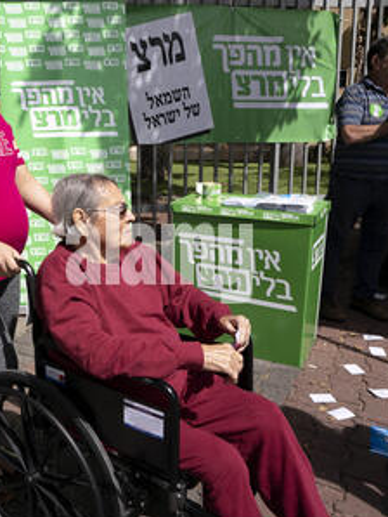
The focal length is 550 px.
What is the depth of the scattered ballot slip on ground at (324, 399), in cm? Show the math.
Edges: (310, 398), (335, 398)
Actual size: about 15.9 cm
Size in the image = 335 - 310 = 25 px
Distance from the camera = focal length * actual size / size in the image = 550 * 15.9 / 25 = 349.8 cm
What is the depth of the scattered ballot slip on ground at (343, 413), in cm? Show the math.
Edges: (327, 412), (355, 415)
Actual size: about 16.9 cm
Size in the image = sqrt((355 - 327)^2 + (415 - 412)^2) = 28 px
Distance from the camera = focal length * actual size / size in the image = 550 * 16.9 / 28 = 332.0 cm
